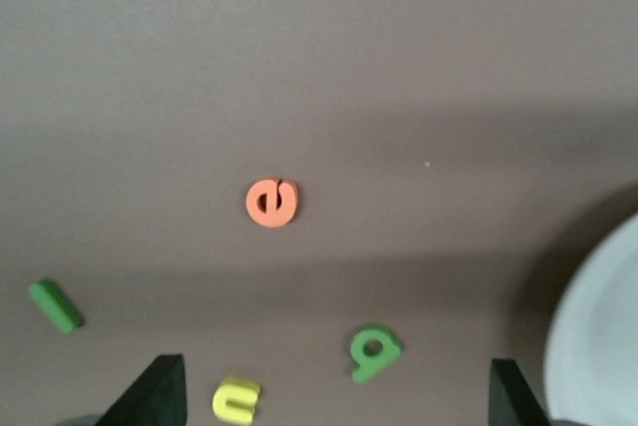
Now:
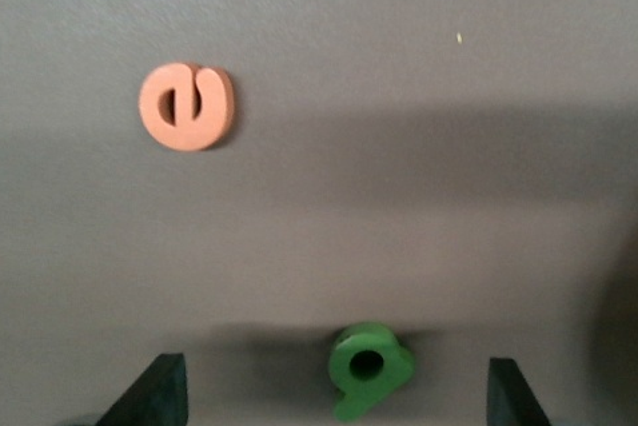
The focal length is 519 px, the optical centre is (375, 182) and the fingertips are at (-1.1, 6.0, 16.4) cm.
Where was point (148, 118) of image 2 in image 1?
[251, 209]
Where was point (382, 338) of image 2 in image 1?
[382, 332]
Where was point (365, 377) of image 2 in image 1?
[371, 355]
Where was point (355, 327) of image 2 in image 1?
[366, 325]
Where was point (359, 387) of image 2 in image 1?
[368, 361]
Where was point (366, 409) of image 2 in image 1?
[372, 374]
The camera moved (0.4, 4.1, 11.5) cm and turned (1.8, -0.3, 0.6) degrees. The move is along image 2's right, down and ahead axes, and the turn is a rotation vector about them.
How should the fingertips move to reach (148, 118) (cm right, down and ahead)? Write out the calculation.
Same point in image 1: (251, 209)
Lens distortion: small
Corrected for the turn = (251, 209) rotated by (-1.8, 0.3, -0.6) degrees = (254, 227)
Shift in y = 227 - 118 = 109 px
Pixels from centre = 227 - 182 = 45 px
Depth = (focal length · move down - pixels from centre · move ahead) / shift = (519 · 4.1 - 45 · 11.5) / 109 = (2127.9 - 517.5) / 109 = 1610.4 / 109 = 14.8 cm
Right of the camera = (x - centre x) · depth / focal length = (148 - 375) · 14.8 / 519 = -6.5 cm
Down from the camera = (y - centre y) · depth / focal length = (118 - 182) · 14.8 / 519 = -1.8 cm
From the fingertips = (right, down, depth) - fingertips = (-6.5, -1.8, 14.8) - (-1.1, 6.0, 16.4) = (-5.4, -7.8, -1.6) cm
Between the fingers? no
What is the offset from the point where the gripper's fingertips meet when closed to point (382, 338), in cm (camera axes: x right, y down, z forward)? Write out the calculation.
Same point in image 1: (382, 332)
Lens distortion: small
Corrected for the turn = (382, 332) rotated by (-1.8, 0.3, -0.6) degrees = (386, 350)
Shift in y = 350 - 338 = 12 px
Pixels from centre = 350 - 182 = 168 px
Depth = (focal length · move down - pixels from centre · move ahead) / shift = (519 · 4.1 - 168 · 11.5) / 12 = (2127.9 - 1932) / 12 = 195.9 / 12 = 16.3 cm
Right of the camera = (x - centre x) · depth / focal length = (382 - 375) · 16.3 / 519 = 0.2 cm
Down from the camera = (y - centre y) · depth / focal length = (338 - 182) · 16.3 / 519 = 4.9 cm
From the fingertips = (right, down, depth) - fingertips = (0.2, 4.9, 16.3) - (-1.1, 6.0, 16.4) = (1.3, -1.1, -0.1) cm
Between the fingers? yes
